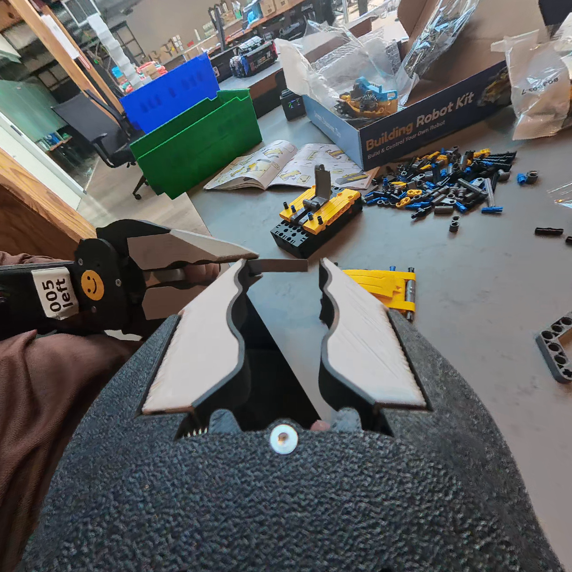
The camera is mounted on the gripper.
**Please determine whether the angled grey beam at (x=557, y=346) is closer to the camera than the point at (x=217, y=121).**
Yes

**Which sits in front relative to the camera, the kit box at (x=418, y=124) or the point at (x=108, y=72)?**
The kit box at (x=418, y=124)

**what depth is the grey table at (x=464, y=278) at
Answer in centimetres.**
Roughly 20.4 centimetres

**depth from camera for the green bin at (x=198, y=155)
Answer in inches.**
Roughly 20.8 inches

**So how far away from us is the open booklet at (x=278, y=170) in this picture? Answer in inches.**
Roughly 17.5 inches

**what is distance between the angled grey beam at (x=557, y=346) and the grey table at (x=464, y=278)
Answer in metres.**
Roughly 0.072 metres

